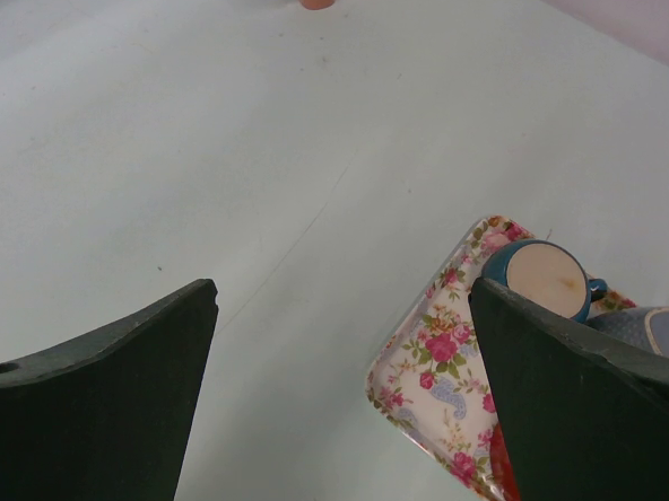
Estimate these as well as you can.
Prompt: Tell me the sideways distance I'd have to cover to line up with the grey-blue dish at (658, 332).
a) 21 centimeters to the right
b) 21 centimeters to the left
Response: a

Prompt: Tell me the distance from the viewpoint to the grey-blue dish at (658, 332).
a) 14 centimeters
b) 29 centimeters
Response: b

